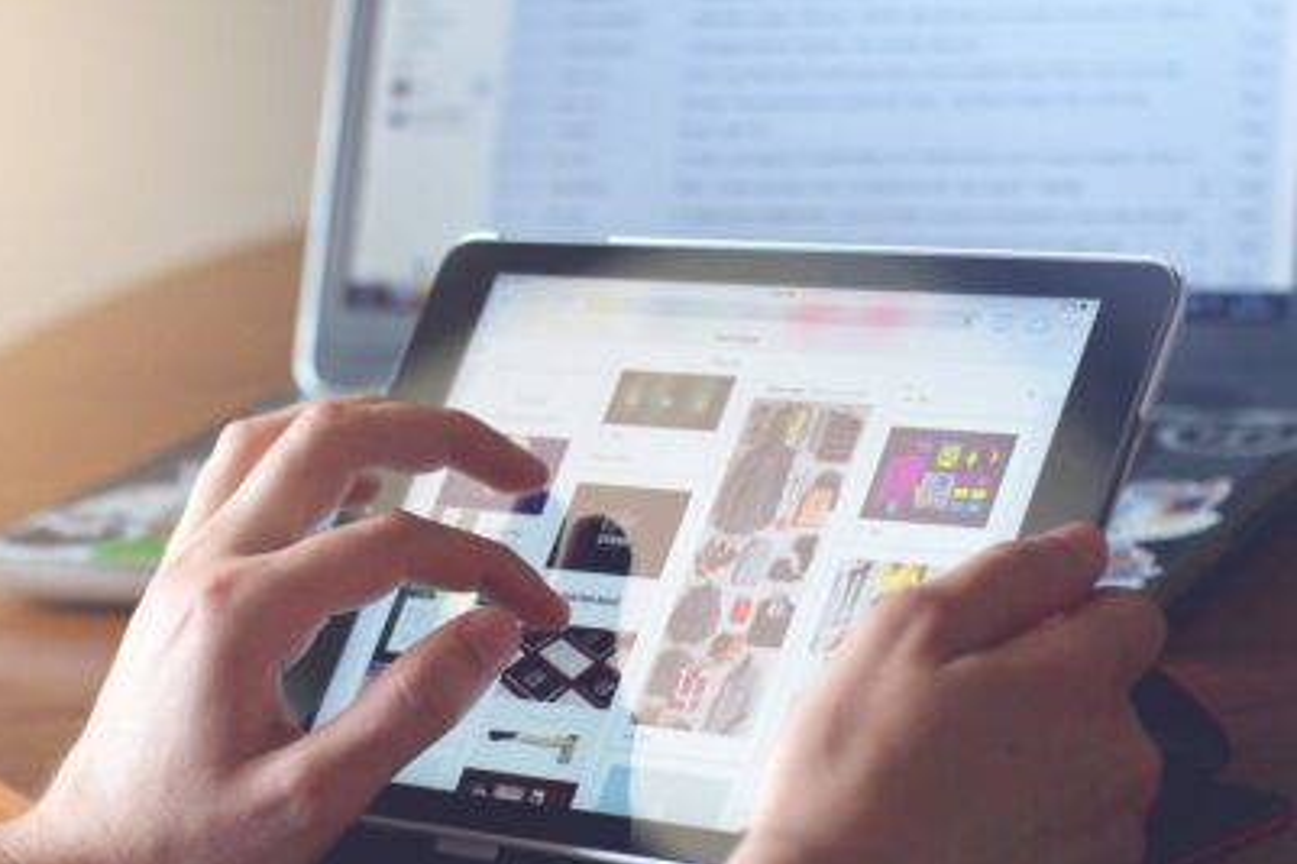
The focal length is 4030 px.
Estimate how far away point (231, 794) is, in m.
0.765
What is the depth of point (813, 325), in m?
0.811
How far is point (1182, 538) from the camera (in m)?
0.892
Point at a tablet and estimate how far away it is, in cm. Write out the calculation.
Position in the image: (732, 499)
Edges: (312, 720), (1140, 260)
Size in pixels = sqrt((1140 - 312)^2 + (720 - 260)^2) = 947 px
True size: about 18.5 cm
Distance = focal length * true size / size in pixels = 4030 * 18.5 / 947 = 78.7 cm
